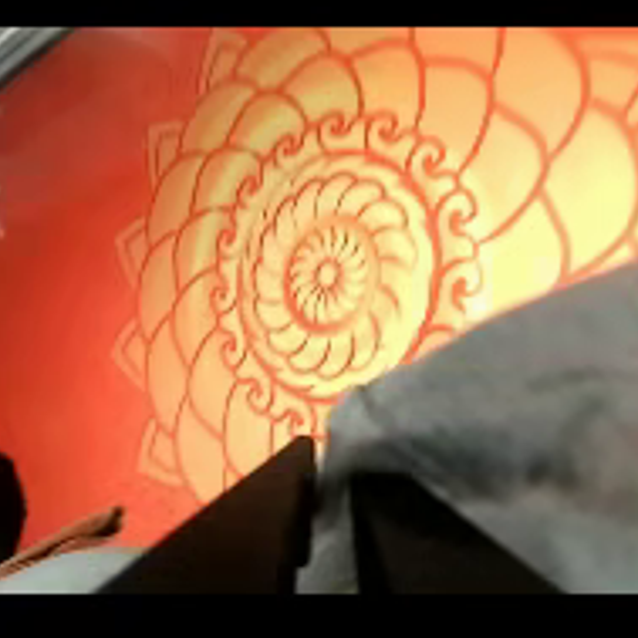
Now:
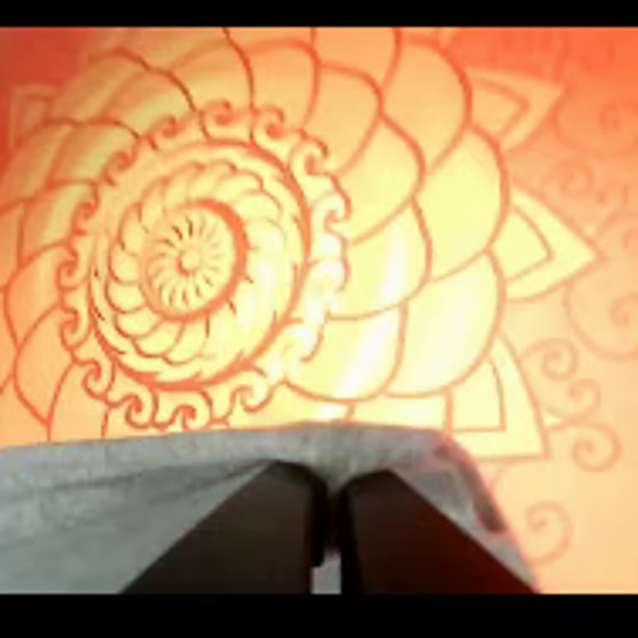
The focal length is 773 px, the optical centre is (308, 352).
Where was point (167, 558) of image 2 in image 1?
on the gripper
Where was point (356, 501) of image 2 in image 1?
on the gripper
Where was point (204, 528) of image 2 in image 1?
on the gripper
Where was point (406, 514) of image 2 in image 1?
on the gripper
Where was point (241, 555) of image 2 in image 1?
on the gripper
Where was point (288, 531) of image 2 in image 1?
on the gripper
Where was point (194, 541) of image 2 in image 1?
on the gripper
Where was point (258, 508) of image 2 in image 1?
on the gripper
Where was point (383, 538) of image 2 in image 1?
on the gripper
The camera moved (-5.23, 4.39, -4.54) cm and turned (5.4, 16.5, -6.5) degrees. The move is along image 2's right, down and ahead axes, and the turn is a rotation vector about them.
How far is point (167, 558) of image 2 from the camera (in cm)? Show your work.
In image 1: it moves with the camera, so can't triangulate
Estimated depth ≈ 10.6 cm
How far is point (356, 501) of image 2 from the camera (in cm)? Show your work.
In image 1: it moves with the camera, so can't triangulate
Estimated depth ≈ 13.1 cm
